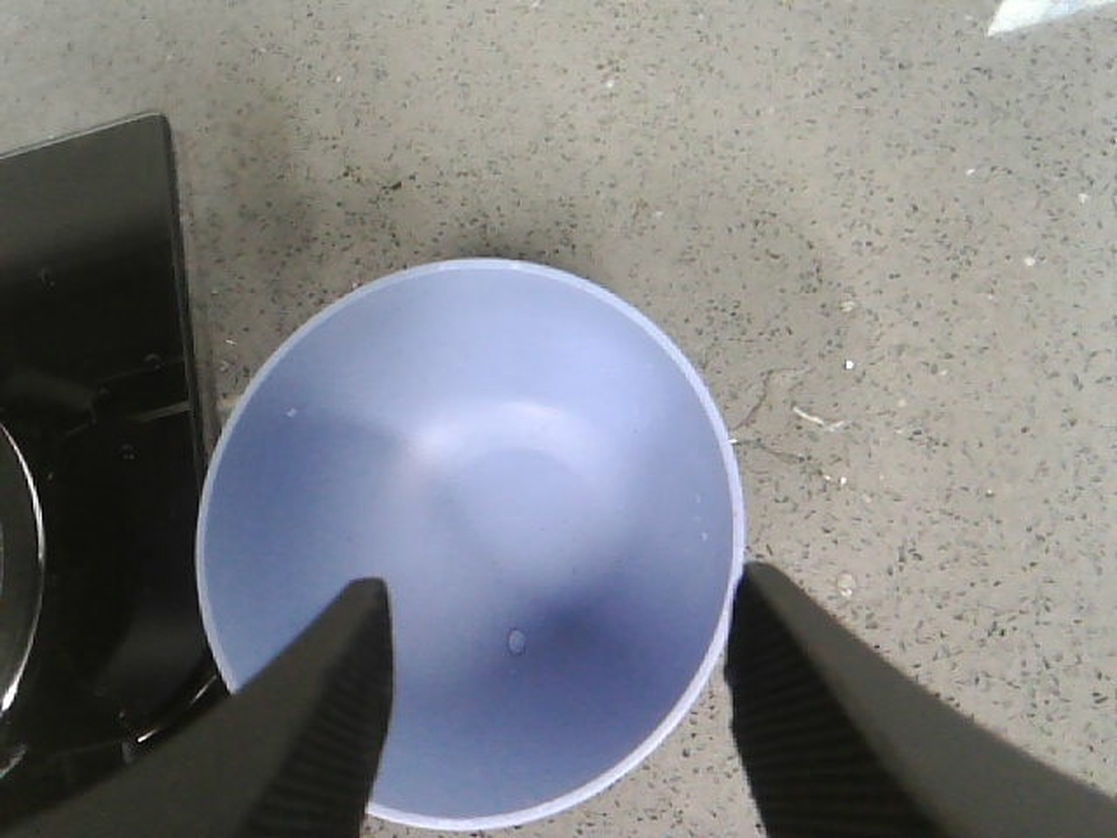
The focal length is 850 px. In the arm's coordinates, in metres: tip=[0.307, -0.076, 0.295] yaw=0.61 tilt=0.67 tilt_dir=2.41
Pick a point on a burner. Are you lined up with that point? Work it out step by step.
Burner: pixel (98, 393)
Going straight down, the gripper lands at: (655, 644)
Offset right in the image ~ -0.213 m
Offset up in the image ~ 0.102 m
Image right, in the arm's axes = (cos(yaw), sin(yaw)) = (cos(0.61), sin(0.61)) = (0.820, 0.573)
Image up, in the arm's axes = (-sin(yaw), cos(yaw)) = (-0.573, 0.820)
Move = offset right * image right + offset up * image up = -0.213 * (0.820, 0.573) + 0.102 * (-0.573, 0.820) = (-0.233, -0.038) m
New position = tip + move = (0.307, -0.076) + (-0.233, -0.038) = (0.074, -0.114) m
Length of the move = sqrt((-0.233)**2 + (-0.038)**2) = 0.236 m
Lined up (within 0.02 m)? 0.236 >= 0.02, so no
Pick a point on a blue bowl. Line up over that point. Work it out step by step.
Blue bowl: pixel (479, 435)
Going straight down, the gripper lands at: (655, 644)
Offset right in the image ~ -0.061 m
Offset up in the image ~ 0.073 m
Image right, in the arm's axes = (cos(yaw), sin(yaw)) = (cos(0.61), sin(0.61)) = (0.820, 0.573)
Image up, in the arm's axes = (-sin(yaw), cos(yaw)) = (-0.573, 0.820)
Move = offset right * image right + offset up * image up = -0.061 * (0.820, 0.573) + 0.073 * (-0.573, 0.820) = (-0.092, 0.025) m
New position = tip + move = (0.307, -0.076) + (-0.092, 0.025) = (0.215, -0.051) m
Length of the move = sqrt((-0.092)**2 + 0.025**2) = 0.095 m
Lined up before the move (within 0.02 m)? 0.095 >= 0.02, so no
